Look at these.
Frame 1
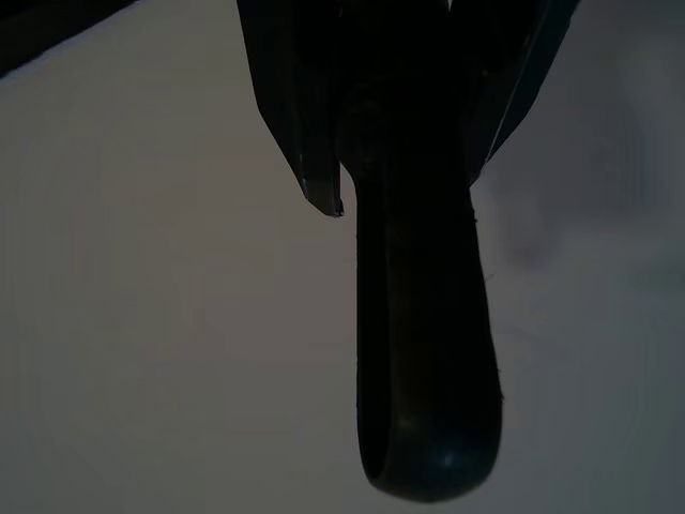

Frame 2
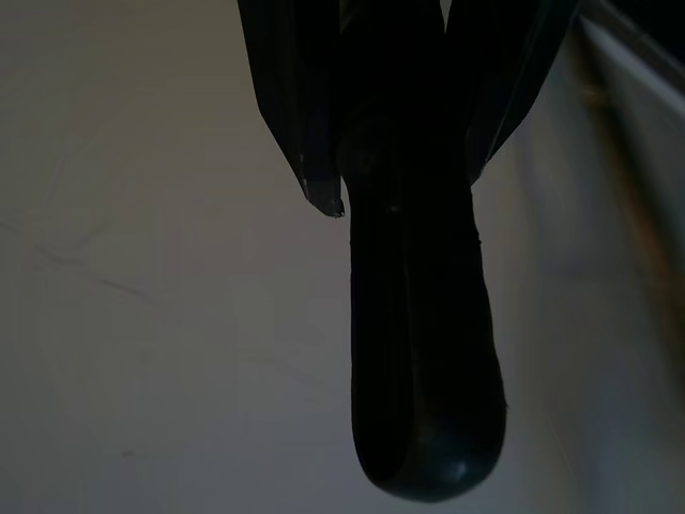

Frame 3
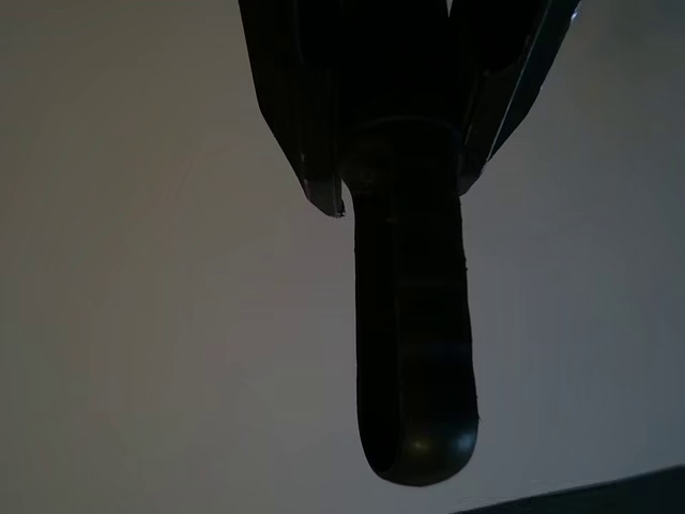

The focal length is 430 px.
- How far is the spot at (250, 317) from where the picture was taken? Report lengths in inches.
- 11.1 inches.
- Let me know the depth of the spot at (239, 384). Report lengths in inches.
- The spot at (239, 384) sits about 11.5 inches away.
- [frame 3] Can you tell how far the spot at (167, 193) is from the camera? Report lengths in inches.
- About 11.0 inches from the camera.
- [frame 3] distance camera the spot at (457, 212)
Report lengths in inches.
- It's about 2.5 inches away.
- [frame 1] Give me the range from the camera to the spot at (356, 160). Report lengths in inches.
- Its depth is about 2.6 inches.
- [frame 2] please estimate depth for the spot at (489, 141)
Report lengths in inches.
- The depth is 3.0 inches.
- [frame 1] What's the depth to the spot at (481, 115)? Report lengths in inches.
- It's roughly 2.9 inches from the lens.
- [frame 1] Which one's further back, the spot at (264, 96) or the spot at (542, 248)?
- The spot at (542, 248) sits farther back.
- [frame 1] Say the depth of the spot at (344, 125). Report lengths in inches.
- Roughly 2.7 inches from the viewpoint.
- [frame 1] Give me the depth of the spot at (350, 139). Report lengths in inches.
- 2.7 inches from the camera.
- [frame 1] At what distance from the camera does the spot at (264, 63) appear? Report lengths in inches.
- It's about 2.6 inches away.
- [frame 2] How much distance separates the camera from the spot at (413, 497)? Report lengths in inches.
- Its depth is about 2.6 inches.
